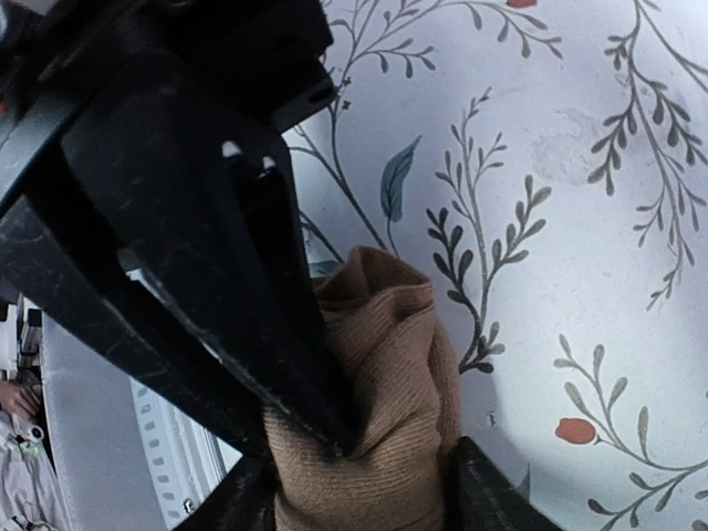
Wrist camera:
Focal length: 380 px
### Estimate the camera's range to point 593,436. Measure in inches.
2.9 inches.

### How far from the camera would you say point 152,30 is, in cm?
4.2 centimeters.

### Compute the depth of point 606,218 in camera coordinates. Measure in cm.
8.1 centimeters.

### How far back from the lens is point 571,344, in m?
0.082 meters.

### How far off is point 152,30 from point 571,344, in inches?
4.2 inches.

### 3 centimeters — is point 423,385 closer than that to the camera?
Nope.

